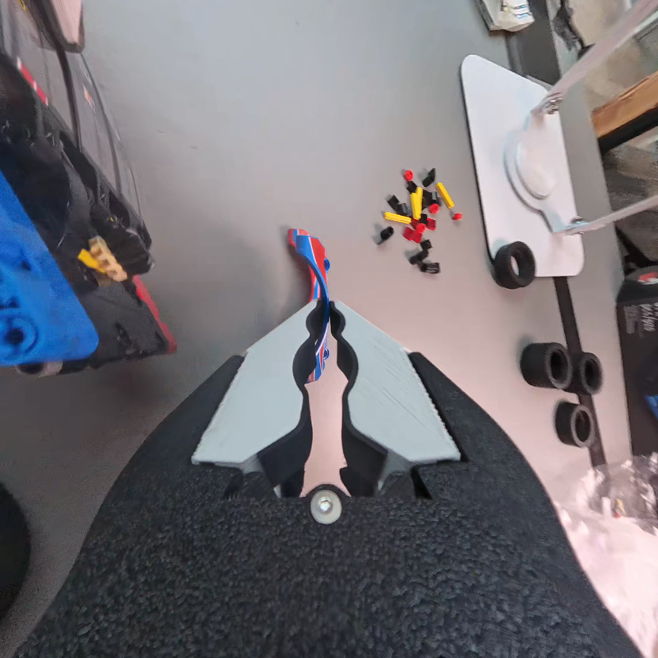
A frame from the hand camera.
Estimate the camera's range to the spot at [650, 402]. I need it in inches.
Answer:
12.8
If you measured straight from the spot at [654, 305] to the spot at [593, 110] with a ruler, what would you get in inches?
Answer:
95.8
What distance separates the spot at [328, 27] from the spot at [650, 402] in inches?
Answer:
19.9
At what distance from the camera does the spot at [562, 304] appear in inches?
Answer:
12.1
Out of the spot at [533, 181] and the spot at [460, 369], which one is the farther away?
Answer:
spot at [533, 181]
